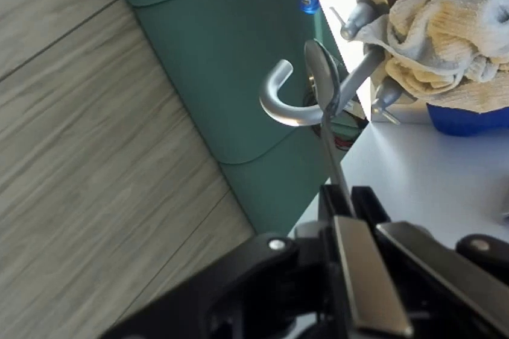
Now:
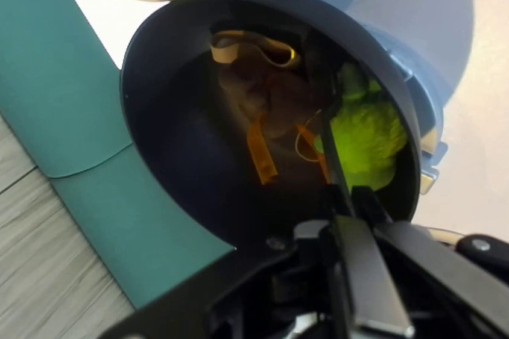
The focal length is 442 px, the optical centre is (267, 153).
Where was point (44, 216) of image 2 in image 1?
[131, 45]
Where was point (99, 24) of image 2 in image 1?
out of view
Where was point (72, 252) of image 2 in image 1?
[153, 82]
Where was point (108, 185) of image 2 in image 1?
[187, 18]
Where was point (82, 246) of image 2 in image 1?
[162, 78]
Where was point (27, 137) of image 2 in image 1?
out of view
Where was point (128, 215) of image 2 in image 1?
[204, 50]
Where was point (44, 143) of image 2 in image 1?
out of view
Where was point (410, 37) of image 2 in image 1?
out of view
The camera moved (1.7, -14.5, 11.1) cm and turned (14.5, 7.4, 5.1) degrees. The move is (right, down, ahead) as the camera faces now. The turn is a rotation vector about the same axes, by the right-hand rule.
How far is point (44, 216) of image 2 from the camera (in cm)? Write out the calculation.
Match in image 1: (131, 45)
Lens distortion: small
Corrected for the turn = (131, 45) rotated by (-14.5, -7.4, -5.1) degrees = (65, 172)
Disparity in y = 172 - 216 = -44 px
Pixels from centre = 172 - 153 = 19 px
Depth = (focal length * move down - pixels from centre * move ahead) / disparity = (442 * (-14.5) - 19 * 11.1) / (-44) = (-6409 - 210.9) / (-44) = -6619.9 / (-44) = 150.5 cm
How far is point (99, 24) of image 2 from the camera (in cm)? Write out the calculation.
Match in image 1: out of view, so can't triangulate
Depth ≈ 36.1 cm
